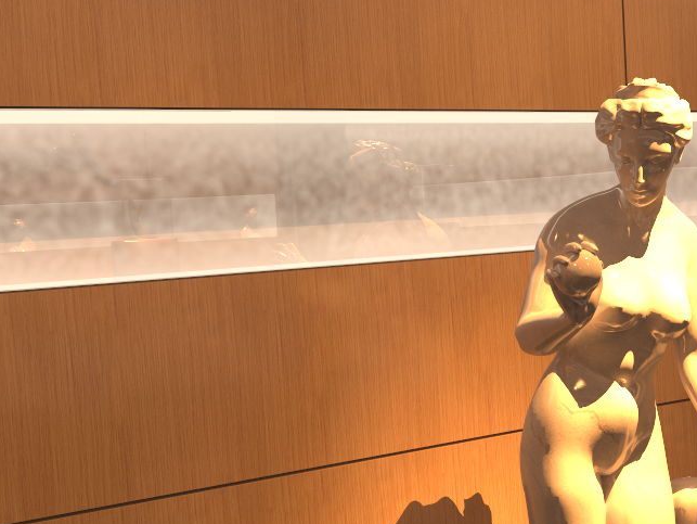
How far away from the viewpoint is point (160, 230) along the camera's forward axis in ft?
7.63

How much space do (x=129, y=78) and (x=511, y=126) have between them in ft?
3.49

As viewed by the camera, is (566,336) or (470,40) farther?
(470,40)

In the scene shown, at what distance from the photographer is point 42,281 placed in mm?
2219

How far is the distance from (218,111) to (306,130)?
23cm

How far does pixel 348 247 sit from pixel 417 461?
62 centimetres

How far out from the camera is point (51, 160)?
2.22m

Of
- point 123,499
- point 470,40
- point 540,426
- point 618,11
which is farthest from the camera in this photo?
point 618,11

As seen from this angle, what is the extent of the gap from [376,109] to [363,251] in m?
0.38

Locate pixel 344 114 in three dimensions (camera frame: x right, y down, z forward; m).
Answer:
(-0.01, -0.38, 2.51)

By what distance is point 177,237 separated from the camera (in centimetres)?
234

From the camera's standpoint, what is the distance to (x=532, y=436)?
7.05 ft

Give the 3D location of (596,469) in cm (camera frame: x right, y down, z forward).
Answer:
(56, 47, 215)

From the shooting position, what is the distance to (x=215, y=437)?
238 centimetres

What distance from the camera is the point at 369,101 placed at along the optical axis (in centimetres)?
253

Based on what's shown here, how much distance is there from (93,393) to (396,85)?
3.58 ft

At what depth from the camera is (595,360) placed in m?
2.11

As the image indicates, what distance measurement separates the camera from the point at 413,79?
2585 millimetres

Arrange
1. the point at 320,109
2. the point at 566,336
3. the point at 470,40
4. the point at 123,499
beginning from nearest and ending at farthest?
the point at 566,336 → the point at 123,499 → the point at 320,109 → the point at 470,40

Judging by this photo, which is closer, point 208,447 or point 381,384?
point 208,447

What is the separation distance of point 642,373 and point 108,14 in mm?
1473

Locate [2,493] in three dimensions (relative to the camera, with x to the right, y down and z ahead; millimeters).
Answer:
(-757, 508, 2189)

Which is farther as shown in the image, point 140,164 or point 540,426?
point 140,164
